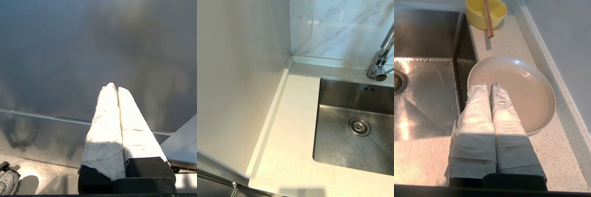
<question>Compare the white plate located at x=527, y=92 with the spot at pixel x=457, y=81: which one is closer to the camera?</question>
<answer>white plate located at x=527, y=92</answer>
<question>How far does the camera sit from the spot at pixel x=412, y=91? Measure in centimetres.</question>
<answer>58.4</answer>
<question>Guess how far the spot at pixel x=427, y=81 is from the lens. Measure in centimetres.</question>
<answer>62.2</answer>
<question>How much distance lies between the white plate located at x=527, y=92 and the spot at pixel x=524, y=43, point to point? Measure in centimetres.</question>
<answer>18.9</answer>
<question>Find the depth of the spot at pixel x=507, y=83. Measure in centimetres.</question>
<answer>42.8</answer>
<question>distance camera the spot at pixel x=572, y=142
Measure in centimetres.</question>
<answer>38.5</answer>
<question>the camera and the spot at pixel x=524, y=43 more than 70 centimetres apart? Answer yes or no.</question>
<answer>no</answer>
<question>how far away is the spot at pixel x=507, y=83 from the spot at pixel x=412, y=91
Measure in centimetres.</question>
<answer>34.9</answer>
